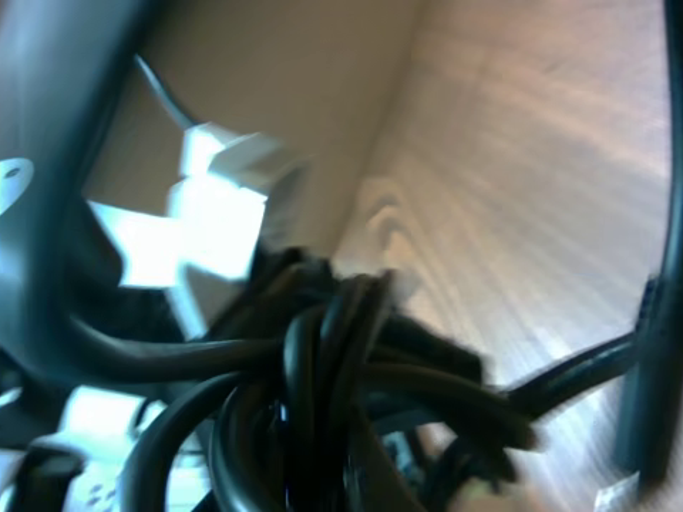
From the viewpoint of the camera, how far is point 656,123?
331 millimetres

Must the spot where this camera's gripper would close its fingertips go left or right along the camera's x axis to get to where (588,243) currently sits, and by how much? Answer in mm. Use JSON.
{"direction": "right", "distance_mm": 197}

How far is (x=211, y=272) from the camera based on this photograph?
6.45 inches

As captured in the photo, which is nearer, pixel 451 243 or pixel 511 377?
pixel 511 377

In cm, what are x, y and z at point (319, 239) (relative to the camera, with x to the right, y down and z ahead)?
(-4.6, -3.3, 93.3)

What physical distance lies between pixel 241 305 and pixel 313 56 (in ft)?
2.193

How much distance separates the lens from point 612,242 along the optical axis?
13.70 inches

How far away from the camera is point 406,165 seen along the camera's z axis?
2.331ft

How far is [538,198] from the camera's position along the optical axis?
1.406 ft

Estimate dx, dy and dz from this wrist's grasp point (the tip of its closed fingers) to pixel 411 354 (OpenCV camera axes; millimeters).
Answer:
(32, 2, 79)

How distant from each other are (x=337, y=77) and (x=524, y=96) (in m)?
0.384

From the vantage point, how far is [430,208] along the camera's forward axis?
0.616 m

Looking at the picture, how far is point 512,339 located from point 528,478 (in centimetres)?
11.5

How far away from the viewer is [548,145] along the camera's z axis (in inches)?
16.85

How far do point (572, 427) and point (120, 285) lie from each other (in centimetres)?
33.2

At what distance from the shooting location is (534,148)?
0.444 meters

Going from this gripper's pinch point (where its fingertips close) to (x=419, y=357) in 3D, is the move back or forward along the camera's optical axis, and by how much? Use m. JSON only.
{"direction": "forward", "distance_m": 0.079}

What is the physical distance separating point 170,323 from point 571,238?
1.065 ft

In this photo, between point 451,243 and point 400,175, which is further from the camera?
point 400,175

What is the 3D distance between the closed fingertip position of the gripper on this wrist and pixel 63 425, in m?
0.195

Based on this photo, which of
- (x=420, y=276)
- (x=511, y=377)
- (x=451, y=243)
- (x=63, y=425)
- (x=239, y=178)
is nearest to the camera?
(x=239, y=178)

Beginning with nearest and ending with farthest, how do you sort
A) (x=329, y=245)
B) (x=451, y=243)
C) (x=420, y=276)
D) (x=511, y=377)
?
(x=511, y=377), (x=451, y=243), (x=420, y=276), (x=329, y=245)

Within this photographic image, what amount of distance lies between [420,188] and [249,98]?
33.6 centimetres

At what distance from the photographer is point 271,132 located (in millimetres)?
804

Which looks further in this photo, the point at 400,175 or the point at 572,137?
the point at 400,175

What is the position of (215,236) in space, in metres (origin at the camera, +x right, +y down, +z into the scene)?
(-0.043, -0.007, 0.156)

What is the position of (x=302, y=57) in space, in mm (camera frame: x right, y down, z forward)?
(-65, -324, 749)
